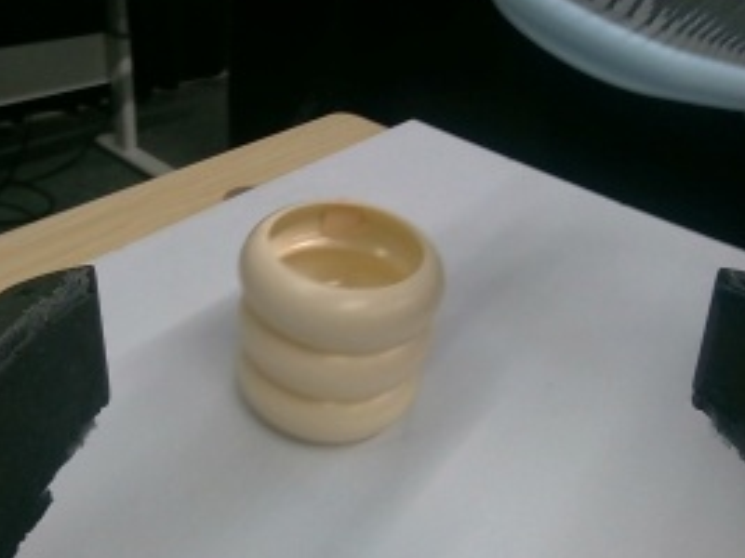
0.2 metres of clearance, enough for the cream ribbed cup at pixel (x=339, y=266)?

yes

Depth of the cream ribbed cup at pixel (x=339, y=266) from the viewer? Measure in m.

roughly 0.347 metres

